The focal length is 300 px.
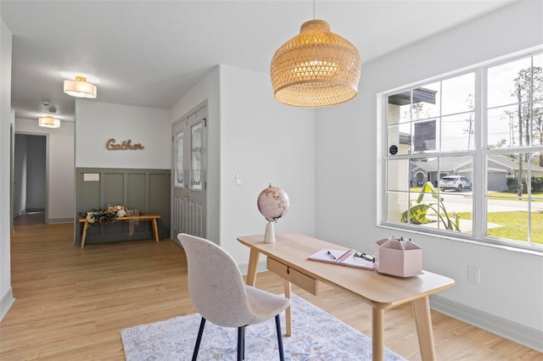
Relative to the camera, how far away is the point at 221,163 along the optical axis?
3.44 meters

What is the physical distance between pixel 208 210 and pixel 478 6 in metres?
3.26

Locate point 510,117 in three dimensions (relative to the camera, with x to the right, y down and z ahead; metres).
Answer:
(1.84, -0.49, 2.31)

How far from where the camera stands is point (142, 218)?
5133mm

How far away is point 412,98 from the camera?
9.86ft

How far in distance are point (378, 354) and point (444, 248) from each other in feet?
6.10

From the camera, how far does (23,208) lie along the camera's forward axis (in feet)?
27.9

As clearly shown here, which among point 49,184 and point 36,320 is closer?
point 36,320

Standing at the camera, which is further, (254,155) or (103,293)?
(254,155)

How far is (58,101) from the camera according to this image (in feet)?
16.8

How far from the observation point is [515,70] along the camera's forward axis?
2293 mm

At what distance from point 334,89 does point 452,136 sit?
1567mm

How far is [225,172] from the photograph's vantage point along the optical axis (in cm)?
346

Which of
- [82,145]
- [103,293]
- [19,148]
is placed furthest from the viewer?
[19,148]

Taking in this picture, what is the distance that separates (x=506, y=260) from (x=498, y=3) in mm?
1887

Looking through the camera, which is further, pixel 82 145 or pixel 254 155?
pixel 82 145

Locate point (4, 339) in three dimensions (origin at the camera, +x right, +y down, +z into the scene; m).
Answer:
(-1.86, 1.11, 2.08)

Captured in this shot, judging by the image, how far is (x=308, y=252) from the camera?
5.76ft

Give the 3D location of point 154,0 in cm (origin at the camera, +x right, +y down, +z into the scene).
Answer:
(-87, -134, 222)

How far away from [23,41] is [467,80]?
13.5 feet

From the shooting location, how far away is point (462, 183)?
2596 mm

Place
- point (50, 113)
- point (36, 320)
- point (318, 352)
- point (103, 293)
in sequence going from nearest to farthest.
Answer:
1. point (318, 352)
2. point (36, 320)
3. point (103, 293)
4. point (50, 113)

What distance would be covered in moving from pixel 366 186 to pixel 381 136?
0.57m
